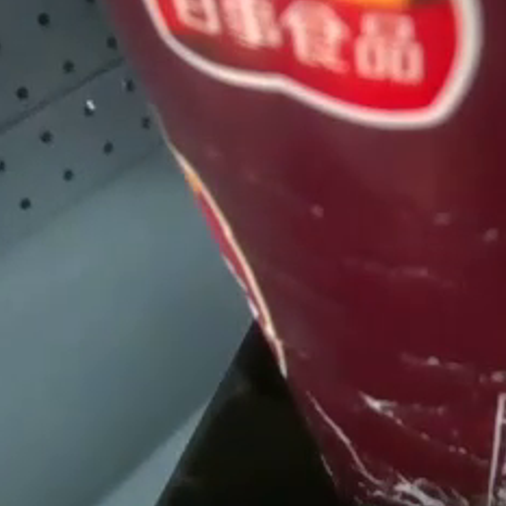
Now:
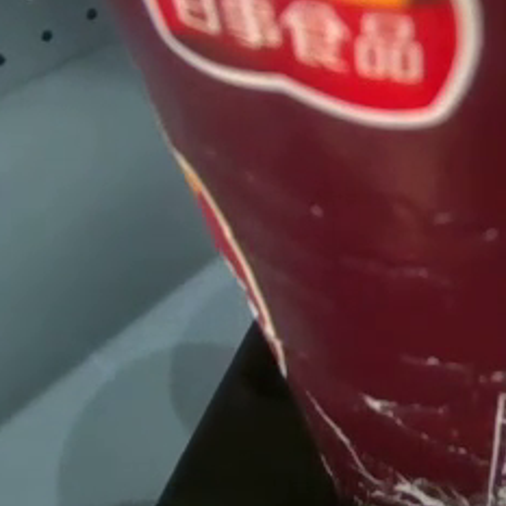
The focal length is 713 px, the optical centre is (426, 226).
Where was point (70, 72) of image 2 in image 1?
[131, 178]
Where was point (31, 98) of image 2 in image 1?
[98, 206]
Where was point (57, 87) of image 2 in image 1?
[120, 193]
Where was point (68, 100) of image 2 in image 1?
[130, 204]
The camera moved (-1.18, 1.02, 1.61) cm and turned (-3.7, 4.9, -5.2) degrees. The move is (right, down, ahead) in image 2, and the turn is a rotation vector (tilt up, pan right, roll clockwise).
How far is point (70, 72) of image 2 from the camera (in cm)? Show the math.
Same point in image 1: (131, 178)
Lens distortion: small
With the camera's turn undone = (131, 178) rotated by (3.7, -4.9, 5.2) degrees = (62, 98)
Shift in y = 98 - 72 = 26 px
Pixels from centre = 98 - 226 = -128 px
Depth = (focal length * move down - pixels from centre * move ahead) / shift = (713 * 1.02 - (-128) * 1.61) / 26 = (727.26 - (-206.08)) / 26 = 933.34 / 26 = 35.9 cm
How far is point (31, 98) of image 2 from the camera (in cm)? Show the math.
Same point in image 1: (98, 206)
Lens distortion: small
With the camera's turn undone = (98, 206) rotated by (3.7, -4.9, 5.2) degrees = (24, 124)
Shift in y = 124 - 98 = 26 px
Pixels from centre = 124 - 226 = -102 px
Depth = (focal length * move down - pixels from centre * move ahead) / shift = (713 * 1.02 - (-102) * 1.61) / 26 = (727.26 - (-164.22)) / 26 = 891.48 / 26 = 34.3 cm
